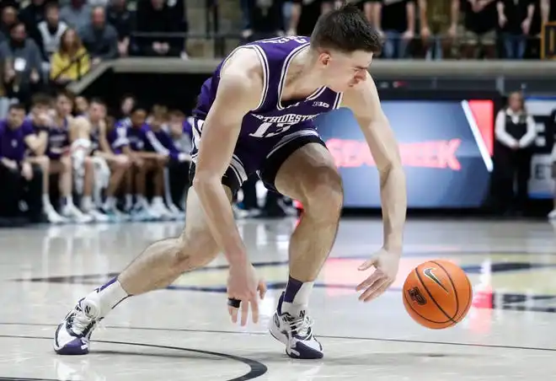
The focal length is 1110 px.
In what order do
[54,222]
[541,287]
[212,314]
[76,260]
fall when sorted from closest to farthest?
[212,314]
[541,287]
[76,260]
[54,222]

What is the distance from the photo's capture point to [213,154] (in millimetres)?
4285

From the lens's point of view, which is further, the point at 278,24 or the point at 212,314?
the point at 278,24

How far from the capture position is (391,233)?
15.5ft

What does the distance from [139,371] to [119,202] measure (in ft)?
43.6

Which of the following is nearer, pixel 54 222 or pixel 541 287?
pixel 541 287

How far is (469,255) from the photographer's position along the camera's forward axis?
10.2 m

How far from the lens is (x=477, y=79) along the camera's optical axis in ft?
61.4

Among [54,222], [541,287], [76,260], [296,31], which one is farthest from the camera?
[296,31]

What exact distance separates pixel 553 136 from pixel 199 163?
13811 mm

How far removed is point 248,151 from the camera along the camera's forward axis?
5.12m

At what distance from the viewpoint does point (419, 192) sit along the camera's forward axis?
55.3ft

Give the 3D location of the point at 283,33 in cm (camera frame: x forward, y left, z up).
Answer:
(1920, -9, 271)

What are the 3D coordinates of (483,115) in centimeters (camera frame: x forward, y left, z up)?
(1706, -314, 115)

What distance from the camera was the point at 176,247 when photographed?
4.94 meters

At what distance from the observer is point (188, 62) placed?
1925 cm

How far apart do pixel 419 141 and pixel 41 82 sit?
5915 mm

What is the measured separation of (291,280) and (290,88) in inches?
37.3

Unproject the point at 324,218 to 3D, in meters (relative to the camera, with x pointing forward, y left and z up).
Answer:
(4.96, -0.21, -0.13)

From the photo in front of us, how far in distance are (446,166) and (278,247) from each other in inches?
244

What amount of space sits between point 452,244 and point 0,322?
21.6ft

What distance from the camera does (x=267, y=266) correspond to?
29.6ft
